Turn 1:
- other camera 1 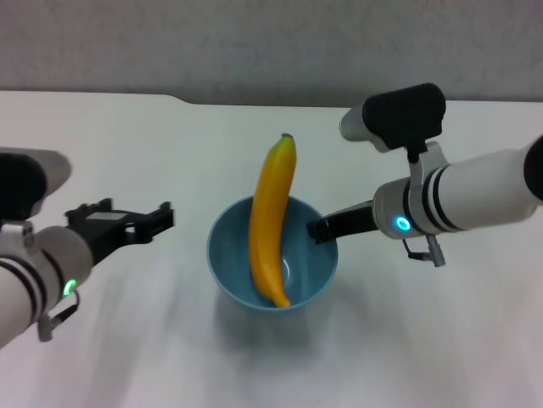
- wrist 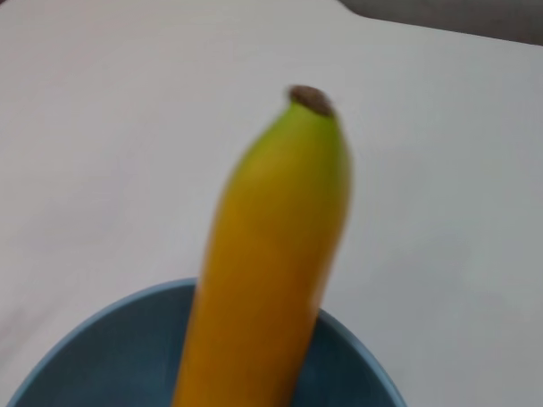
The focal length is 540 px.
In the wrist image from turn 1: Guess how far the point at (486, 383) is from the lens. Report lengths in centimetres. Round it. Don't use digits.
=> Twenty-seven centimetres
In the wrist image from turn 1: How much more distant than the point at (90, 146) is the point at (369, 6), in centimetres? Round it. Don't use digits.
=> Seven centimetres
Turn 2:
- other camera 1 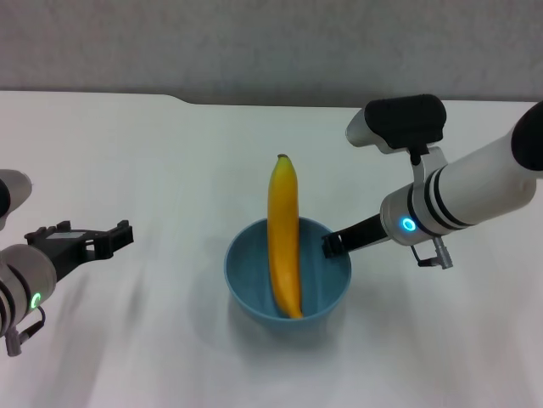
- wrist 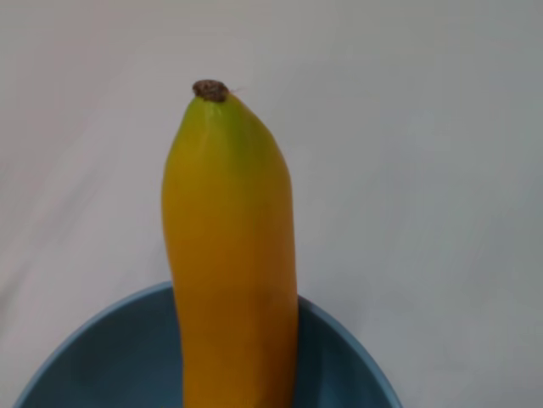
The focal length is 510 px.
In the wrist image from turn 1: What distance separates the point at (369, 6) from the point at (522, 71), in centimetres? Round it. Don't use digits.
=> Eighteen centimetres
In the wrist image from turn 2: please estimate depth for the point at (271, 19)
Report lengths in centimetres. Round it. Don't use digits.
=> Forty centimetres
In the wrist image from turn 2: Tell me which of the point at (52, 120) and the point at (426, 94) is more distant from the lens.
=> The point at (52, 120)
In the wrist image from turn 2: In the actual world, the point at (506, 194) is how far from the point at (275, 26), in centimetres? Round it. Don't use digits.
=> Twenty-one centimetres
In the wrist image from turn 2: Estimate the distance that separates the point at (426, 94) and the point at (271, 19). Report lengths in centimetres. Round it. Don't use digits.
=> Fourteen centimetres
